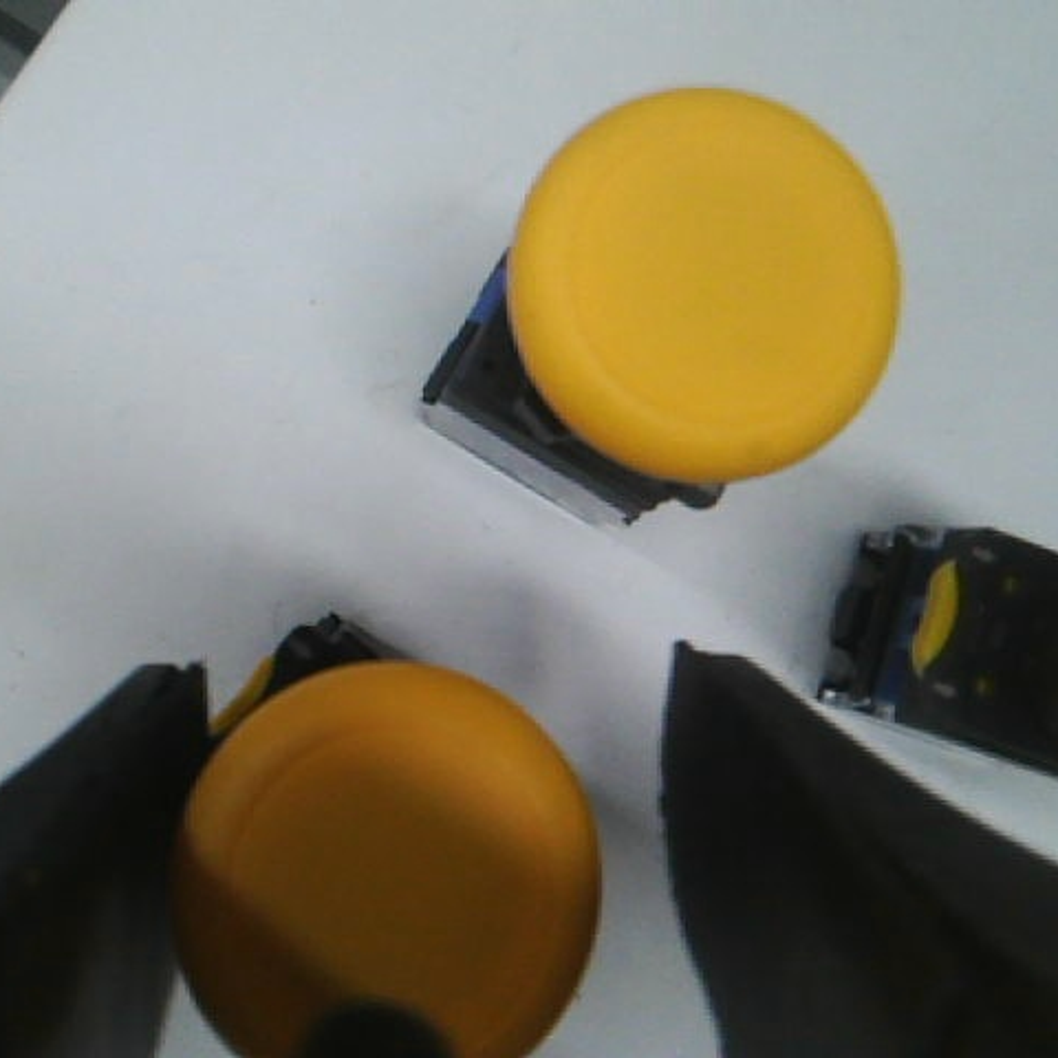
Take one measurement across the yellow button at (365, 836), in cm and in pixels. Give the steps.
True span: about 3.7 cm
Edges: (179, 836), (596, 836)
Span in pixels = 596 - 179 = 417 px
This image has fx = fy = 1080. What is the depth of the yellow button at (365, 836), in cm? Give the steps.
Distance = focal length * true span / span in pixels = 1080 * 3.7 / 417 = 9.6 cm
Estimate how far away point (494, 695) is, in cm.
10.1
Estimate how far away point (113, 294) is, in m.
0.172
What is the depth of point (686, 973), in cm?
17.2
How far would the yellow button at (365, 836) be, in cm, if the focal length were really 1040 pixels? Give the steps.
Distance = focal length * true span / span in pixels = 1040 * 3.7 / 417 = 9.2 cm
